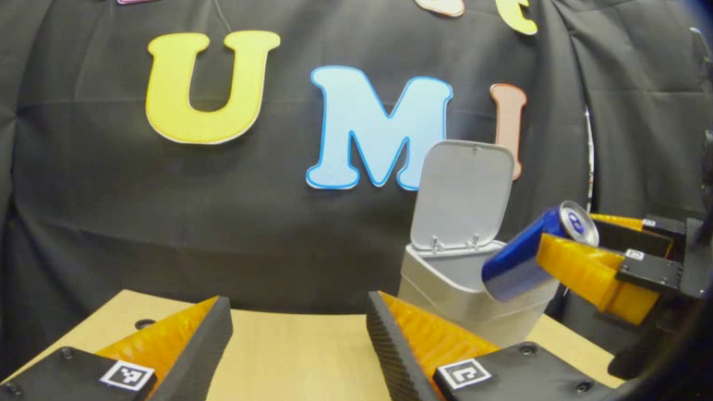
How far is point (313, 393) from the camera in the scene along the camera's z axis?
429mm

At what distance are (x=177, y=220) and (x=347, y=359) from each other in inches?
21.29

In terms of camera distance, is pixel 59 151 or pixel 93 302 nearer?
pixel 59 151

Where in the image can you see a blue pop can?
[523, 261]

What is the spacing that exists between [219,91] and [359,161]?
396 millimetres

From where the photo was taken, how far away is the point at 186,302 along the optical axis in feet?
2.189

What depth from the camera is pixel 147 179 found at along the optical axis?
578 millimetres

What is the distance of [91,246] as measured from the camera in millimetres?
555

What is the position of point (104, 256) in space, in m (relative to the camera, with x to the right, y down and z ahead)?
(-0.662, 0.198, 0.573)

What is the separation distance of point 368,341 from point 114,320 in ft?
1.995

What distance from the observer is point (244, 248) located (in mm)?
685

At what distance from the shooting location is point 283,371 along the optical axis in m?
0.478

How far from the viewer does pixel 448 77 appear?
76.6 centimetres

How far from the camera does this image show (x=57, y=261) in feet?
1.698

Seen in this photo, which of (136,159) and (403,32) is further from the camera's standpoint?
(403,32)

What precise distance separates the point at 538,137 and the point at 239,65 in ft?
3.279

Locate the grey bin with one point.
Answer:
[459,287]

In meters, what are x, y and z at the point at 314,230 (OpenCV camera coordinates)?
(-0.103, 0.086, 0.729)

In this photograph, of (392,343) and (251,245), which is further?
(251,245)
